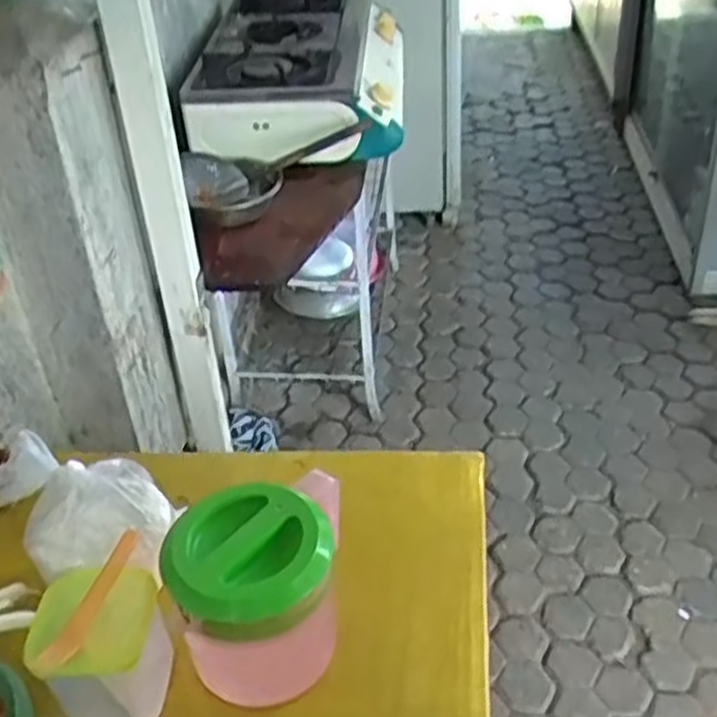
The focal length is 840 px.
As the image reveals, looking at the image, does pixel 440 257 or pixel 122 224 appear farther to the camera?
pixel 440 257

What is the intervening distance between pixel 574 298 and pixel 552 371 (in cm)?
35.2

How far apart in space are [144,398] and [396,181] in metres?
1.579

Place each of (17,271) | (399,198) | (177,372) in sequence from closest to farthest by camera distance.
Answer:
(17,271)
(177,372)
(399,198)

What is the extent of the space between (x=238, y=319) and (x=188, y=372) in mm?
846

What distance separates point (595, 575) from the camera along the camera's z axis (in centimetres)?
171.6

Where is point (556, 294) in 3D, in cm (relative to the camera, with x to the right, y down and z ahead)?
(58.3, -18.8, 246.3)

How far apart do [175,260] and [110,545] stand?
0.624m

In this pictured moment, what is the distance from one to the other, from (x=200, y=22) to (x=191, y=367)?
94.0 cm

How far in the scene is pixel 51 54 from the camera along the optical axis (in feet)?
3.185

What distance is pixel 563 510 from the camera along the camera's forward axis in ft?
6.079

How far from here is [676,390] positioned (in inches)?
85.15

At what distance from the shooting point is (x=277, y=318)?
7.518ft

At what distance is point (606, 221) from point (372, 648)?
2371 mm

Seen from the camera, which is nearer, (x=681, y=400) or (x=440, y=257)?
(x=681, y=400)

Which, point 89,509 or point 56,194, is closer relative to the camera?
point 89,509

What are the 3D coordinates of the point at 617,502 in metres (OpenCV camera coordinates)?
(0.572, 0.319, 1.860)

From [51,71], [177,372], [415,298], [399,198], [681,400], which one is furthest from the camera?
[399,198]

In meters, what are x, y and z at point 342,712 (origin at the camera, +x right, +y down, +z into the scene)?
(-0.014, 0.294, 0.704)

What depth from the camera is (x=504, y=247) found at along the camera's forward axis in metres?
2.709

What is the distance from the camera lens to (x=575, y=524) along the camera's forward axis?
1828mm

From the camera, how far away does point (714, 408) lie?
6.947 feet

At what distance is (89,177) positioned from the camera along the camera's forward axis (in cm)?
108.9
